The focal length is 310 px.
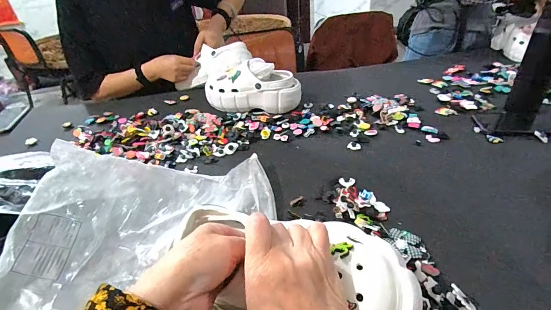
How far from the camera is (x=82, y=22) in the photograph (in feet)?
2.999

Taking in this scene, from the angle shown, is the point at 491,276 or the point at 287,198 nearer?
the point at 491,276

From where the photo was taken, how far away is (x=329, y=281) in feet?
0.807

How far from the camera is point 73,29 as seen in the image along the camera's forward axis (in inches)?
35.76

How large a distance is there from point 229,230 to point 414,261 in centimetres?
25.8

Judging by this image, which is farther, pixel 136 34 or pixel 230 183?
pixel 136 34

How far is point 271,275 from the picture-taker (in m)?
0.229

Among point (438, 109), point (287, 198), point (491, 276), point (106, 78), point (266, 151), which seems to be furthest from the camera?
point (106, 78)

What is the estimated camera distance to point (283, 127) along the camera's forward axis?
722mm

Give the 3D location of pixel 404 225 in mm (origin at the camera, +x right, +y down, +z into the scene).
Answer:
(194, 107, 466)

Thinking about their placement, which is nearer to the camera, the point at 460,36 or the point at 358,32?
the point at 460,36

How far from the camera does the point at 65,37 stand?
91.0cm

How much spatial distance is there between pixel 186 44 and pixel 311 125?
0.615 meters

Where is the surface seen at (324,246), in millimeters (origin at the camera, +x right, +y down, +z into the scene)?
(42, 78, 264)

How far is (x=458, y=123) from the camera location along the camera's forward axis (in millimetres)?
703

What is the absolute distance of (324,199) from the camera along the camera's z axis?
52.1 cm

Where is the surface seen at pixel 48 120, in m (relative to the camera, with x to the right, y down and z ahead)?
(-0.697, -0.107, 0.947)

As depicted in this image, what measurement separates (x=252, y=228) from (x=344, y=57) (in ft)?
5.791

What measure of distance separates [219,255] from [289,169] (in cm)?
36.9

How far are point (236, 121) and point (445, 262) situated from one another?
0.529 metres

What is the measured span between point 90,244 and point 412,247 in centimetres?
44.5

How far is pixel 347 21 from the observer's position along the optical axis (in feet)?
5.873

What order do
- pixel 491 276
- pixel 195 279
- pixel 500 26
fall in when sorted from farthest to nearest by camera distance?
pixel 500 26 → pixel 491 276 → pixel 195 279
